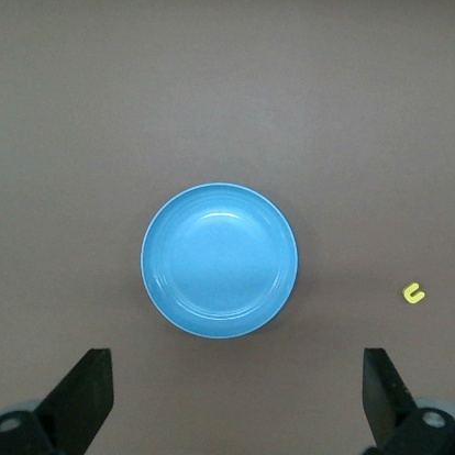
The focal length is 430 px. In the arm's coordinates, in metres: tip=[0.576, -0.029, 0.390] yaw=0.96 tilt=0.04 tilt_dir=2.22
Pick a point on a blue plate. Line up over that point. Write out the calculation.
Blue plate: at (220, 248)
Spot straight below the gripper: (255, 229)
Gap right in the picture ≈ -0.046 m
Gap up in the picture ≈ -0.024 m
Picture right, in the arm's axes = (cos(yaw), sin(yaw)) = (cos(0.96), sin(0.96)) = (0.574, 0.819)
Picture up, in the arm's axes = (-sin(yaw), cos(yaw)) = (-0.819, 0.574)
Move = gap right × picture right + gap up × picture up = -0.046 × (0.574, 0.819) + (-0.024) × (-0.819, 0.574) = (-0.007, -0.051) m
New position = tip + move = (0.576, -0.029) + (-0.007, -0.051) = (0.569, -0.080) m
Distance to move = √((-0.007)² + (-0.051)²) = 0.051 m
Lined up already (within 0.02 m)? 0.051 ≥ 0.02, so no
